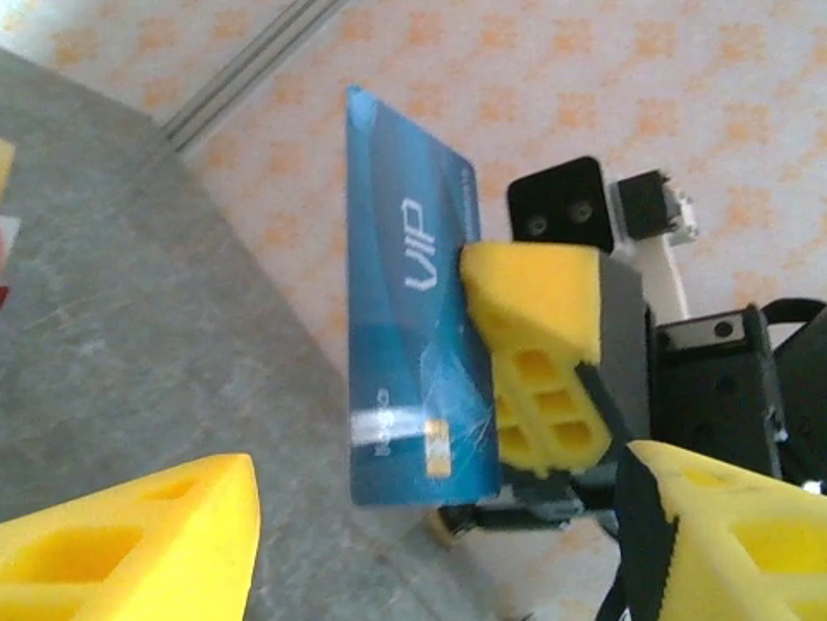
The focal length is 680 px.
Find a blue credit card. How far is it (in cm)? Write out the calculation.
Location: (418, 358)
Opposite edges: (417, 126), (426, 504)
Size in pixels = √((426 - 417)² + (504 - 126)²) = 378 px
Actual size ≈ 8.3 cm
Depth = focal length × actual size / size in pixels = 680 × 8.3 / 378 = 14.9 cm
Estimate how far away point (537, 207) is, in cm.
26.0
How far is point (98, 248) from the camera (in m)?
0.54
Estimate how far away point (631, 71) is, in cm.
78.3
